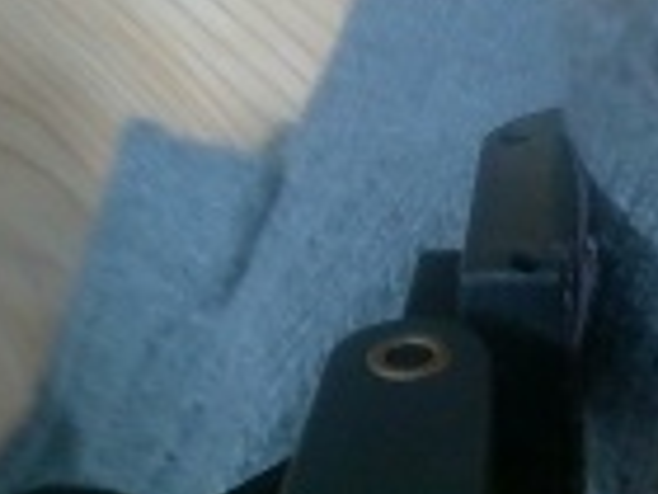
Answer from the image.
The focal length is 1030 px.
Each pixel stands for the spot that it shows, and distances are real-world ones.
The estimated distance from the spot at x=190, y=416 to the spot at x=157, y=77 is 8.0 cm.
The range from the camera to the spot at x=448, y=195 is 12.1 cm.
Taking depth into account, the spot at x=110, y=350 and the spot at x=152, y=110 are 5.5 cm apart.
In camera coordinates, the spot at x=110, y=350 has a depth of 16.4 cm.
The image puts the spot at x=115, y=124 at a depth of 20.4 cm.
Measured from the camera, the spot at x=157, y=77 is 20.3 cm away.
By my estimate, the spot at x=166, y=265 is 16.4 cm from the camera.
